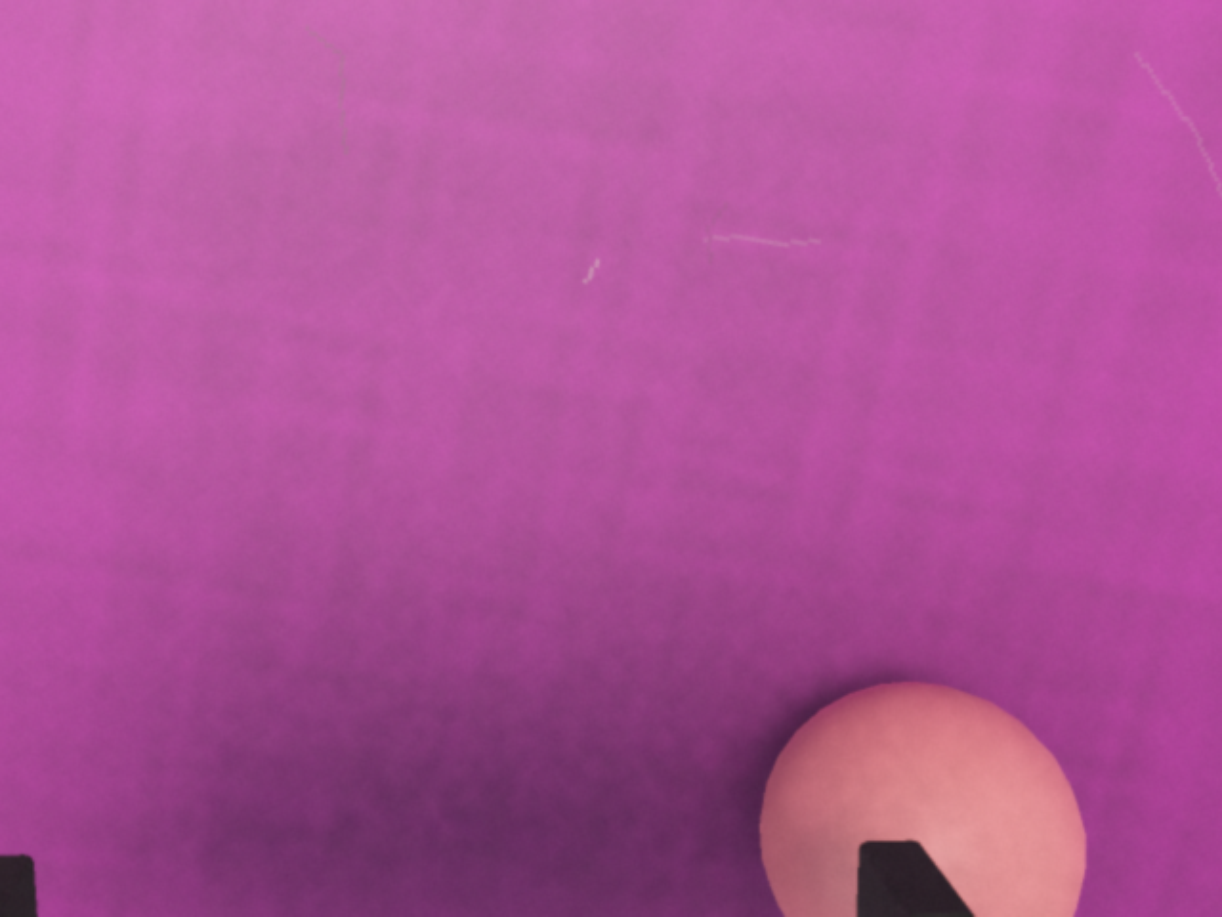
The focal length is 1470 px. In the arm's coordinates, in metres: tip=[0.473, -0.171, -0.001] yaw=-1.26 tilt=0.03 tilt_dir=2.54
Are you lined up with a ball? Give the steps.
Ball: pixel (927, 793)
Spot straight below the gripper: (453, 701)
Offset right in the picture: about 0.060 m
Offset up in the picture: about 0.002 m
Picture right, in the arm's axes = (cos(yaw), sin(yaw)) = (cos(-1.26), sin(-1.26)) = (0.306, -0.952)
Picture up, in the arm's axes = (-sin(yaw), cos(yaw)) = (0.952, 0.306)
Move = offset right * picture right + offset up * picture up = 0.060 * (0.306, -0.952) + 0.002 * (0.952, 0.306) = (0.020, -0.057) m
Goal = tip + move = (0.473, -0.171) + (0.020, -0.057) = (0.493, -0.228) m
Distance to move = sqrt(0.020^2 + (-0.057)^2) = 0.060 m
Lined up (within 0.02 m)? 0.060 >= 0.02, so no
